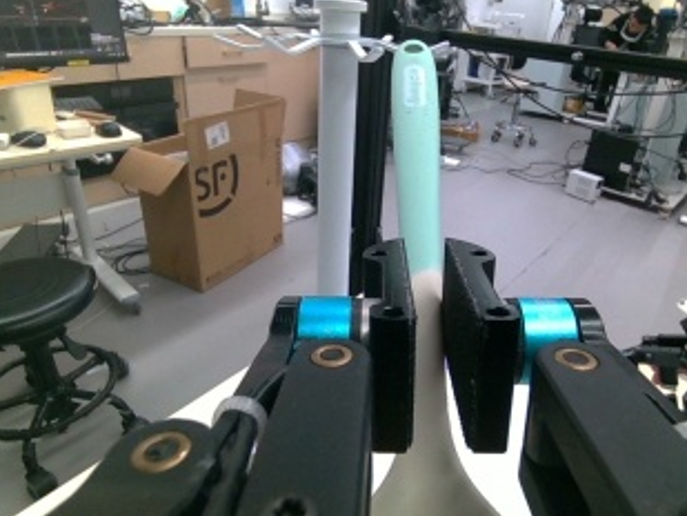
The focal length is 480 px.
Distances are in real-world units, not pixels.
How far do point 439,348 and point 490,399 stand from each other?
0.066 ft

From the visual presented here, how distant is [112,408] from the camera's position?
4.551ft

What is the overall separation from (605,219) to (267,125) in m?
2.063

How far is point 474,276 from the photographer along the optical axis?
0.091m

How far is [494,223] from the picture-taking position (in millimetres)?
2647

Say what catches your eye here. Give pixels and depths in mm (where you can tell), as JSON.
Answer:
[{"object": "mint-green handle", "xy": [416, 159], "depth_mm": 118}, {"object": "cardboard box", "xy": [212, 192], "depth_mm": 1805}, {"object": "hooks", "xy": [292, 47]}, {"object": "black stool", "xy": [12, 310], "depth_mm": 1057}]

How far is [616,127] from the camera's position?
9.967ft

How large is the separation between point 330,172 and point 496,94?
612.9 centimetres

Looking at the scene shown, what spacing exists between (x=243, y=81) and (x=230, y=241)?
4.807 feet

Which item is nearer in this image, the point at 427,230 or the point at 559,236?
the point at 427,230

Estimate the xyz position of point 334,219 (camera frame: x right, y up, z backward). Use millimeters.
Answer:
(-4, 21, -263)

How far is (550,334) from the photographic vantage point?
79 mm

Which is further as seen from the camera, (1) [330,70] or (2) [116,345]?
(2) [116,345]

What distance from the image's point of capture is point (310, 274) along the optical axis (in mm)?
2077

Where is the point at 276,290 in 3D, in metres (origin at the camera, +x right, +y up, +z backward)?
(-0.264, -0.130, -1.964)

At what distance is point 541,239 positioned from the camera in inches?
98.28

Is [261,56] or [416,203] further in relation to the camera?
[261,56]

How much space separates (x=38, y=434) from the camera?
3.821 ft
